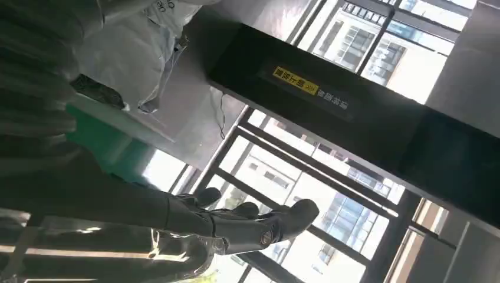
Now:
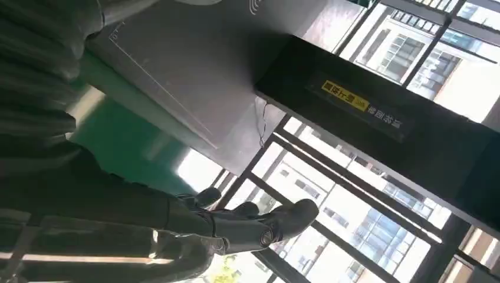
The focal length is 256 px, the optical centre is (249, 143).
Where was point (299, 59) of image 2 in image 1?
[250, 47]
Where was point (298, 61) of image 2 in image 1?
[249, 49]
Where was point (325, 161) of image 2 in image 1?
[291, 151]
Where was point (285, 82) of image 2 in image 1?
[237, 71]
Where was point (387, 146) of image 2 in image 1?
[337, 126]
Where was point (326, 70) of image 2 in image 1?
[276, 57]
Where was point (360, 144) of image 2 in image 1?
[315, 128]
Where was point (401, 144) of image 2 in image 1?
[349, 123]
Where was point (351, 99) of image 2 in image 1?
[301, 84]
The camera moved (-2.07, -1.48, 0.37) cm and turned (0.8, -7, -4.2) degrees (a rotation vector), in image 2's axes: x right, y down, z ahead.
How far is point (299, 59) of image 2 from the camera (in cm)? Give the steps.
Match in image 1: (250, 47)
Lens distortion: small
Without the rotation = (250, 47) rotated by (-0.8, 7, 4.2) degrees = (288, 52)
Disparity in x = 288 - 299 = -11 px
Pixels from centre = 288 - 249 = 39 px
Depth = (focal length * move right - pixels from centre * move ahead) / disparity = (256 * (-2.07) - 39 * 0.37) / (-11) = (-529.92 - 14.43) / (-11) = -544.35 / (-11) = 49.5 cm
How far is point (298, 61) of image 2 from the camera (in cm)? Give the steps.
Match in image 1: (249, 49)
Lens distortion: small
Without the rotation = (249, 49) rotated by (-0.8, 7, 4.2) degrees = (287, 54)
Disparity in x = 287 - 298 = -11 px
Pixels from centre = 287 - 249 = 38 px
Depth = (focal length * move right - pixels from centre * move ahead) / disparity = (256 * (-2.07) - 38 * 0.37) / (-11) = (-529.92 - 14.06) / (-11) = -543.98 / (-11) = 49.5 cm
